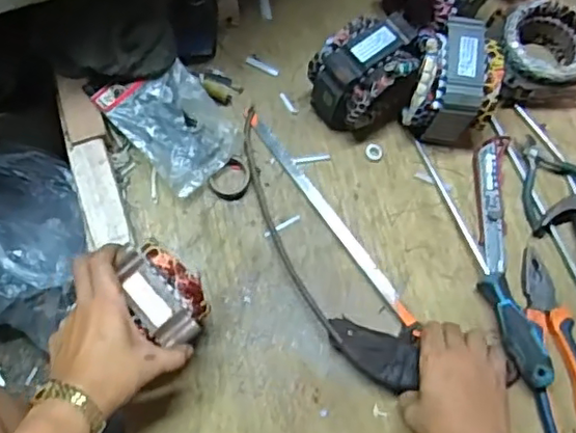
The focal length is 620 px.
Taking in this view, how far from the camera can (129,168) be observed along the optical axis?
676mm

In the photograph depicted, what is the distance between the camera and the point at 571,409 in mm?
648

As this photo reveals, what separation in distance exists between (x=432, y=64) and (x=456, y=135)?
0.094 meters

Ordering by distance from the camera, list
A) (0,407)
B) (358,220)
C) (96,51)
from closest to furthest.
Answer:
(0,407) < (96,51) < (358,220)

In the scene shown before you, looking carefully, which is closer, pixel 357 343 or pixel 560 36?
pixel 357 343

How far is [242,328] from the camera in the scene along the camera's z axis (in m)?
0.642

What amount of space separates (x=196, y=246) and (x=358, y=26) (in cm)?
28.7

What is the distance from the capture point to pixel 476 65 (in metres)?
0.626

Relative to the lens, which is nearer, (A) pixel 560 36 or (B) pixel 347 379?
(B) pixel 347 379

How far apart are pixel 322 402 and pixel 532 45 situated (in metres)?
0.487

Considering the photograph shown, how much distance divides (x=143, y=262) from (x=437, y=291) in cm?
31.3

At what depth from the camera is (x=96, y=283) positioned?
505 millimetres

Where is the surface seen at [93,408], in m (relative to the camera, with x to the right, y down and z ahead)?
(-0.142, 0.139, 0.446)

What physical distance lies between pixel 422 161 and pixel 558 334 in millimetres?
222

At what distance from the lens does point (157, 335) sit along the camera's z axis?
1.744 ft

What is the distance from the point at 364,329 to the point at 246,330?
0.122 m

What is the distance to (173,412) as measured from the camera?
2.007 ft

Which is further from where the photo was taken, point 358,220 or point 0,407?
point 358,220

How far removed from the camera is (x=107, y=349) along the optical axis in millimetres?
476

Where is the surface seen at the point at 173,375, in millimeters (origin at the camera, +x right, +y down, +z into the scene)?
(-116, 159, 621)

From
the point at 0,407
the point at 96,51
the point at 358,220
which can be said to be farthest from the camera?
the point at 358,220

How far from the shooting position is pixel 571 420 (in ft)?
2.125

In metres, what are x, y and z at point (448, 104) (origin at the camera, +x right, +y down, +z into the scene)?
(0.160, -0.114, 0.633)
